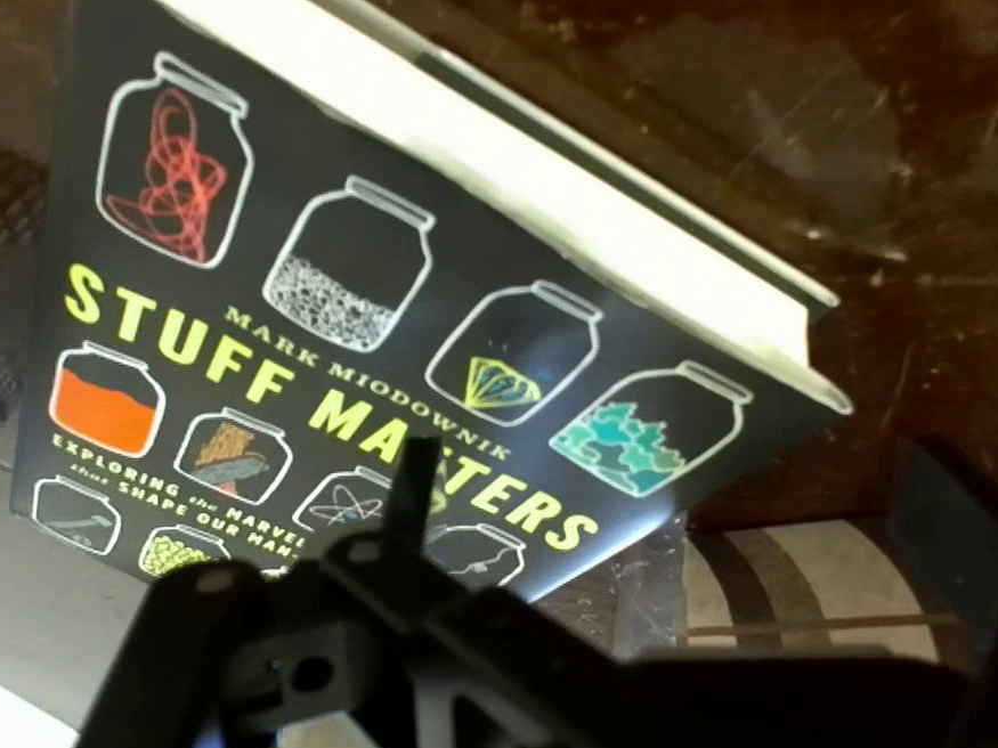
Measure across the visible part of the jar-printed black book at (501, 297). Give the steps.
True size ≈ 15.2 cm
Edges: (45, 243), (804, 334)
Size in the image = √((804 - 45)² + (334 - 243)²) = 764 px
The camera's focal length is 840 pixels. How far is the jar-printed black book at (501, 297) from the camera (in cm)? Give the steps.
Depth = focal length · true size / size in the image = 840 · 15.2 / 764 = 16.7 cm
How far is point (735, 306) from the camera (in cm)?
15.5
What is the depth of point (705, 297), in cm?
15.2
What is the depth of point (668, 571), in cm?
24.7
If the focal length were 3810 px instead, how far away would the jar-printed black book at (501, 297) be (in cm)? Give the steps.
Depth = focal length · true size / size in the image = 3810 · 15.2 / 764 = 75.8 cm
